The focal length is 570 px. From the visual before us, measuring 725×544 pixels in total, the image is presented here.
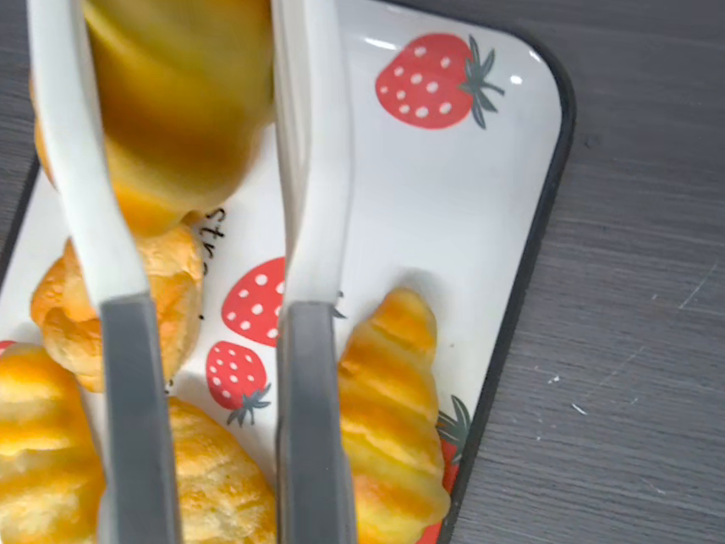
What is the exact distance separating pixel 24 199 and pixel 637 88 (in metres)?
0.328

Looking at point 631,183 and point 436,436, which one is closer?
point 436,436

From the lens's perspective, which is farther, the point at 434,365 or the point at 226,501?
the point at 434,365

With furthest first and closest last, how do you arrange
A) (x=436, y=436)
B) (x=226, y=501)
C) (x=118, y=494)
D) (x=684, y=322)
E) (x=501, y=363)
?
(x=684, y=322) > (x=501, y=363) > (x=436, y=436) > (x=226, y=501) > (x=118, y=494)

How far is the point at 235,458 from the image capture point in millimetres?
265

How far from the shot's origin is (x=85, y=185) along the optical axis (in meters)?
0.069

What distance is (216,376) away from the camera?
295 mm

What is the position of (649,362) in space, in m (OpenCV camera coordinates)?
(0.138, 0.044, 0.312)

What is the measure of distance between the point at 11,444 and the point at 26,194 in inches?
5.01

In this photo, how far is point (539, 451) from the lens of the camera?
30.4 cm

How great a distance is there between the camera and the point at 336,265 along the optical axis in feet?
0.248

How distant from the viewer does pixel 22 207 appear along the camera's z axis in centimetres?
28.8

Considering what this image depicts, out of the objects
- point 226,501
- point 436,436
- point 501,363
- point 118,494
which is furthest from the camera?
point 501,363

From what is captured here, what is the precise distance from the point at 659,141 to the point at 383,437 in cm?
20.2

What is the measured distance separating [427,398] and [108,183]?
0.219m

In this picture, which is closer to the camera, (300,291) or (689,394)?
(300,291)

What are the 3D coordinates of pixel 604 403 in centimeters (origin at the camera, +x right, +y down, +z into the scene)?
(11.7, 6.3, 30.8)

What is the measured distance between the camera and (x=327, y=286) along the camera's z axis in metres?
0.075

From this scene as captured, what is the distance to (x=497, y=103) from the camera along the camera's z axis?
1.054 feet

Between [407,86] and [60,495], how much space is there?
26.6 centimetres

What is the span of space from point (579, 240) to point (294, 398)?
0.275 metres

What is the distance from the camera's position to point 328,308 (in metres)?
0.074

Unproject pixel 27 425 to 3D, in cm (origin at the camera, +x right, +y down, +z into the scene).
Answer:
(-16.7, 7.1, 25.3)
